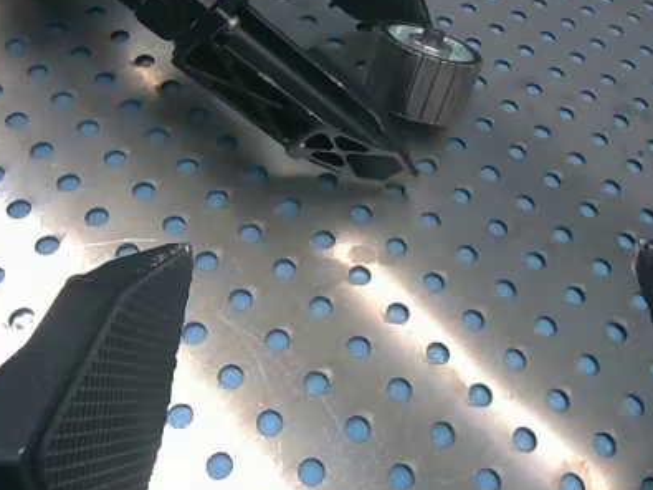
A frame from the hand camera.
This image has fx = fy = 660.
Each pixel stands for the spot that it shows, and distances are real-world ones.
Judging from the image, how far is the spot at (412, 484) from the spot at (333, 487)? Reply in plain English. The real-world distance between the spot at (412, 484) and the spot at (333, 487) is approximately 0.021 m.
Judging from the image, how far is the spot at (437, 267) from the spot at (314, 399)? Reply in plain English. The real-world distance between the spot at (437, 267) and the spot at (314, 399) is approximately 0.057 m.
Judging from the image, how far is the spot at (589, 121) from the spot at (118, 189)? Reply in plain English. The real-world distance between the spot at (589, 121) and the spot at (118, 189) is approximately 0.176 m.
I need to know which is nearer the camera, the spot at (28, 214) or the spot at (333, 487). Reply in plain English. Between the spot at (28, 214) and the spot at (333, 487), the one more in the foreground is the spot at (333, 487).
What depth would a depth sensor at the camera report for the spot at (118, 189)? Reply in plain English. The spot at (118, 189) sits 0.199 m from the camera.
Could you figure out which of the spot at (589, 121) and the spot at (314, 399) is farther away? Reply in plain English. When the spot at (589, 121) and the spot at (314, 399) are compared by camera distance, the farther is the spot at (589, 121).
